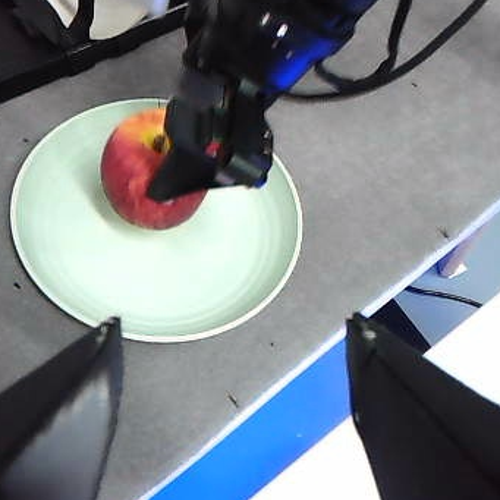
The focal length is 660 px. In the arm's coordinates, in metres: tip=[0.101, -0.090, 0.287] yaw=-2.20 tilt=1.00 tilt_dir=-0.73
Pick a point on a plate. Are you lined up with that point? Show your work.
Plate: pixel (203, 292)
Where the gripper would land if lowered vertically: below the picture
Gap right in the picture ≈ 0.022 m
Gap up in the picture ≈ 0.160 m
Picture right, in the arm's axes = (cos(yaw), sin(yaw)) = (cos(-2.20), sin(-2.20)) = (-0.589, -0.808)
Picture up, in the arm's axes = (-sin(yaw), cos(yaw)) = (0.808, -0.589)
Move = gap right · picture right + gap up · picture up = 0.022 · (-0.589, -0.808) + 0.160 · (0.808, -0.589) = (0.116, -0.112) m
Goal = tip + move = (0.101, -0.090) + (0.116, -0.112) = (0.217, -0.202) m
Distance to move = √(0.116² + (-0.112)²) = 0.161 m
Lined up (within 0.02 m)? 0.161 ≥ 0.02, so no
